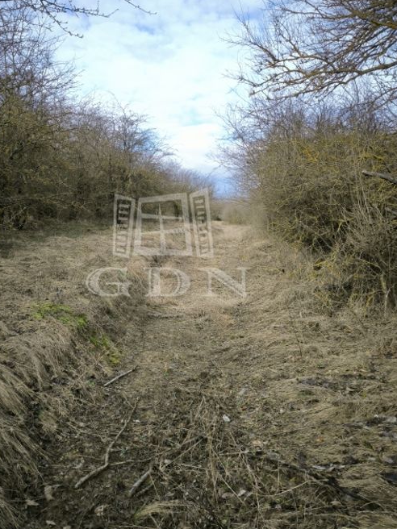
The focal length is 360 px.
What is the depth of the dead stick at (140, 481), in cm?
246.7
